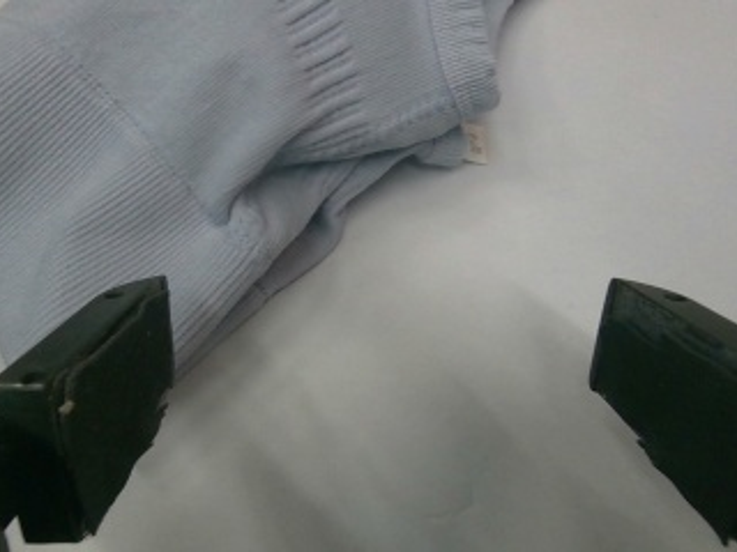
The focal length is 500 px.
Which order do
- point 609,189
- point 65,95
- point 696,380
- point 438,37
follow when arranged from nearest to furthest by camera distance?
point 696,380 → point 65,95 → point 438,37 → point 609,189

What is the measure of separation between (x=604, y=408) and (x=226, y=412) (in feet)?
0.305

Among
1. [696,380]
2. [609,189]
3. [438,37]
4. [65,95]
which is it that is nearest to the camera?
[696,380]

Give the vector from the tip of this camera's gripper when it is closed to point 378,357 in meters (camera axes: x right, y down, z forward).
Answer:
(0.002, 0.015, 0.019)

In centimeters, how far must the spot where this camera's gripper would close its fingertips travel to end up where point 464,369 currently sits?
3.5

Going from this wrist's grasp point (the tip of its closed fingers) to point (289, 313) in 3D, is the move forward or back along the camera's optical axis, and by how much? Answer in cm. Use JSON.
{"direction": "forward", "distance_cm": 2.3}

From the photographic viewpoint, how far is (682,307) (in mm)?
82

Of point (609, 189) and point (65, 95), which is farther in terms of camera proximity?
point (609, 189)

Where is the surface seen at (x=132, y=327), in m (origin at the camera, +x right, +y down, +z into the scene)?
(-0.036, 0.008, 0.074)

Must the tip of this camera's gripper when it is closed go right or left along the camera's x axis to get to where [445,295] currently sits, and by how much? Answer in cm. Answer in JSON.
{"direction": "right", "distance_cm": 2.1}

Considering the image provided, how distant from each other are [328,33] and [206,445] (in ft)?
0.354

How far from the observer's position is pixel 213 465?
114 mm

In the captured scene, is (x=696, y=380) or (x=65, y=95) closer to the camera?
(x=696, y=380)

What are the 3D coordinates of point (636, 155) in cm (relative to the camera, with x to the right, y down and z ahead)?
(9.2, -4.2, 18.0)

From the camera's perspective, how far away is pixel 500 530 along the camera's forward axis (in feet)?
0.362

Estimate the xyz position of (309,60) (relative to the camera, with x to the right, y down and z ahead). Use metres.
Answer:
(-0.015, -0.056, 0.128)

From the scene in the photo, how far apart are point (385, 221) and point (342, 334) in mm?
42

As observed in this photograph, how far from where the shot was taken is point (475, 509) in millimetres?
112

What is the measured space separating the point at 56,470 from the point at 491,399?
0.319ft

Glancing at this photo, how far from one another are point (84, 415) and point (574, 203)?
151mm

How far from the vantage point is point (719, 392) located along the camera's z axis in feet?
0.234

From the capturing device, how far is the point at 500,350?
0.441 feet

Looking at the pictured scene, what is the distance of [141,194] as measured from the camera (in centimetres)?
11.7

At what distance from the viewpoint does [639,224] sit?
6.37 inches

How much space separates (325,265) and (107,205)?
0.061 metres

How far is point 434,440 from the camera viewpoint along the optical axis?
0.120m

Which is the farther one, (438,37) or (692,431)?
(438,37)
